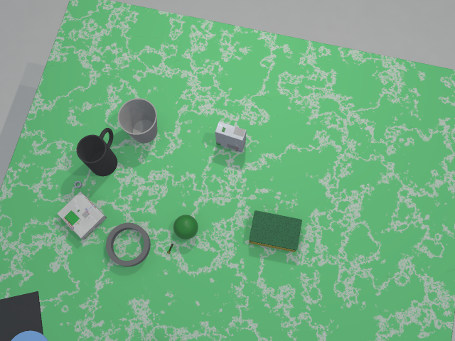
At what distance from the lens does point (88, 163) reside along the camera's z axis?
1.133m

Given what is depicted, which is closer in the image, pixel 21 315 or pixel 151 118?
pixel 21 315

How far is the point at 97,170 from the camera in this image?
3.895 feet

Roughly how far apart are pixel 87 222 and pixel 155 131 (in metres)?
0.264

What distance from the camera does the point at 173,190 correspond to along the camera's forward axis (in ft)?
4.028

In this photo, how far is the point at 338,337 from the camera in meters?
1.131

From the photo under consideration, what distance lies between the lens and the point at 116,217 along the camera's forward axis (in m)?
1.212

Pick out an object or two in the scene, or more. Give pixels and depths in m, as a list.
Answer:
- ball [185, 226]: 1.147 m

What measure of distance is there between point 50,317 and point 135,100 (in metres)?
0.529

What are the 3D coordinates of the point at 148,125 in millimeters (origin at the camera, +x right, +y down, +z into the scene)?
(-195, -112, 1270)

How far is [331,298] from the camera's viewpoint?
1.154 metres

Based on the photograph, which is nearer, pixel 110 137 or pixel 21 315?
pixel 21 315

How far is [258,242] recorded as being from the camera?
3.783ft

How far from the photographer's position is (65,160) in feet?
4.111

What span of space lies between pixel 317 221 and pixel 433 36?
136.6 cm

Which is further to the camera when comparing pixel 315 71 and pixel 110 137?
pixel 315 71

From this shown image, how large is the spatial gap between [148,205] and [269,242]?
29.9 cm

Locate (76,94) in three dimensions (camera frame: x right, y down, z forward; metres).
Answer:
(-0.384, -0.192, 1.300)
